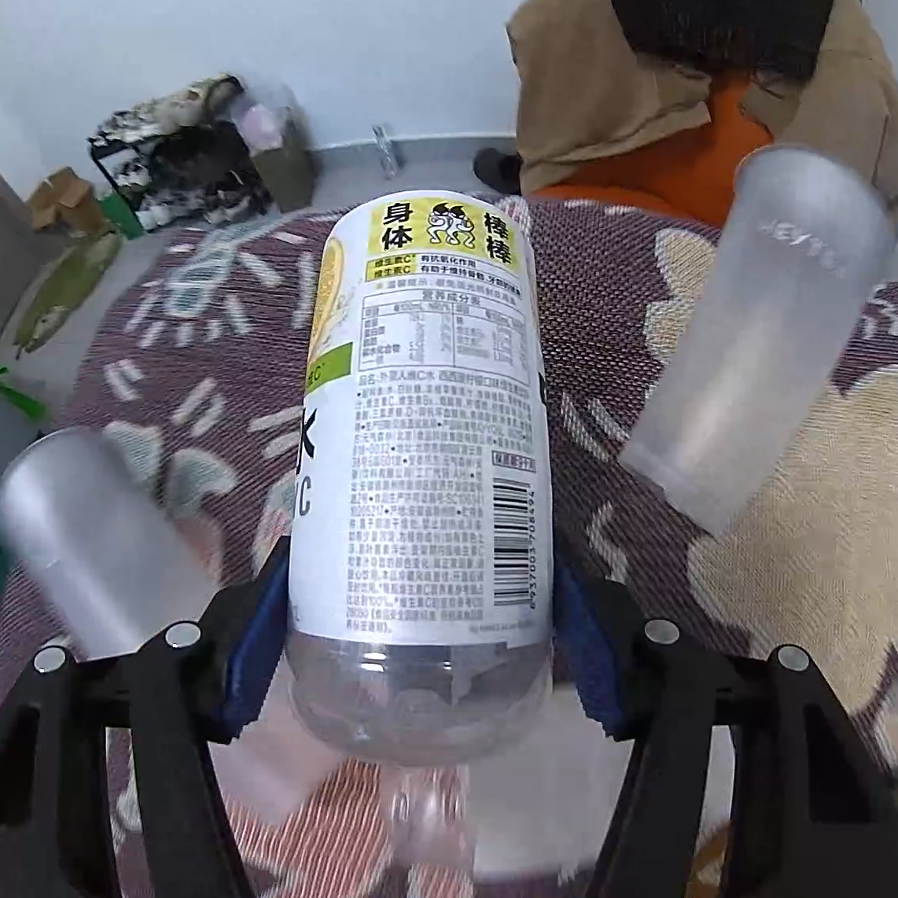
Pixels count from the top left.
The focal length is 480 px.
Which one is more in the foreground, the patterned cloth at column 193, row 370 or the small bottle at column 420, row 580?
The small bottle.

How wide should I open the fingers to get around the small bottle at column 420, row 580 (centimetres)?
I'd estimate 5.5 centimetres.

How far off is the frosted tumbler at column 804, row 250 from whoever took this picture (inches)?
5.4 inches.

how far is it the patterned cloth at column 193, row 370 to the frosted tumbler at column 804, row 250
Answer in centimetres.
I get 30.9 centimetres.

